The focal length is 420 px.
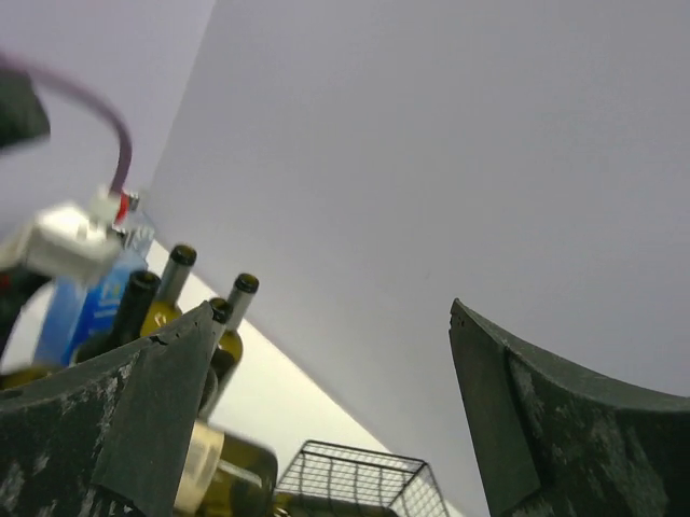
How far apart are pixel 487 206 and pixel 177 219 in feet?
2.299

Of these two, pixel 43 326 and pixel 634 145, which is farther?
pixel 634 145

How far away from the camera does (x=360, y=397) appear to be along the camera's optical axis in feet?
2.754

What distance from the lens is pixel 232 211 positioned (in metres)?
0.919

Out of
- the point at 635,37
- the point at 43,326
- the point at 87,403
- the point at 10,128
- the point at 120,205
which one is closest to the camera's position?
the point at 87,403

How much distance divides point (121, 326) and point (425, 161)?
52.5 cm

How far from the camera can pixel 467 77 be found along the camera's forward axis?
2.199 ft

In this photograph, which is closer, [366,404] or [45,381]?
[45,381]

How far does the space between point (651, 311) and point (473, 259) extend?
0.263 m

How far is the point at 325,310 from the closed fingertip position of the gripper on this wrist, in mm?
706

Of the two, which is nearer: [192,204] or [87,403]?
[87,403]

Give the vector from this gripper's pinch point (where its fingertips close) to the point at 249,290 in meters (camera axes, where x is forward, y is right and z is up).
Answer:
(0.340, -0.107, -0.014)

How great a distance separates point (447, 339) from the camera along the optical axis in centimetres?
74.6

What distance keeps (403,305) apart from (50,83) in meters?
0.714

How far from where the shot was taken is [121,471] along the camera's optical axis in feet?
0.293

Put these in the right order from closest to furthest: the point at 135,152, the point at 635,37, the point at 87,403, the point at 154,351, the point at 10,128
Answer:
1. the point at 87,403
2. the point at 154,351
3. the point at 10,128
4. the point at 635,37
5. the point at 135,152

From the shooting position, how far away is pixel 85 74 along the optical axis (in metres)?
0.737

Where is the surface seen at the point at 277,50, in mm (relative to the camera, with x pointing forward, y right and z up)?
(815, -136, 409)

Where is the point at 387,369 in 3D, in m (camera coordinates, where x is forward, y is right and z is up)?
(0.805, 0.075, -0.208)

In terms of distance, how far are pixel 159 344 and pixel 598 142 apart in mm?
672

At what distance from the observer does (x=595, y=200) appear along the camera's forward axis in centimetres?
61.8

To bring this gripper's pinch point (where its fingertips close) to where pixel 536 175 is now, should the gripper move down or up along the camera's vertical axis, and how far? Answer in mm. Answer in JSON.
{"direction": "up", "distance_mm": 152}

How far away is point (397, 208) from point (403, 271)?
0.375ft

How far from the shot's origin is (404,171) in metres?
0.738

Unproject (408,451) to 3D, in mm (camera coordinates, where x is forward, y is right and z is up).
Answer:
(809, 115, -367)

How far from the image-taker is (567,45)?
1.979ft

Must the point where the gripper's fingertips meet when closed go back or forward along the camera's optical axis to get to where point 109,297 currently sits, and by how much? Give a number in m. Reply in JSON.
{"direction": "forward", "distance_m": 0.284}
